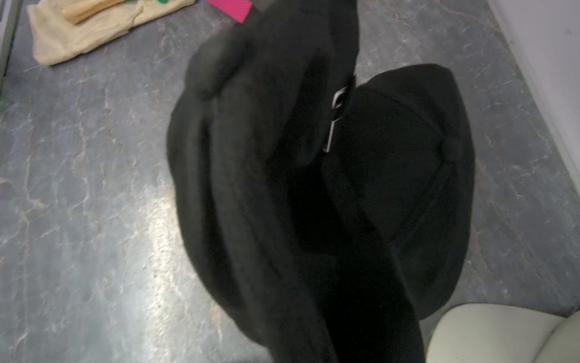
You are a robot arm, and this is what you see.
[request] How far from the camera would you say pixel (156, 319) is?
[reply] About 27.9 cm from the camera.
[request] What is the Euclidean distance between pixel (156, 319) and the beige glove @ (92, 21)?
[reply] Roughly 41.7 cm.
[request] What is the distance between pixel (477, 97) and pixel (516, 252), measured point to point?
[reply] Close to 17.7 cm.
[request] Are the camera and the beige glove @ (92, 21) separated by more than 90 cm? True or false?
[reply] False.
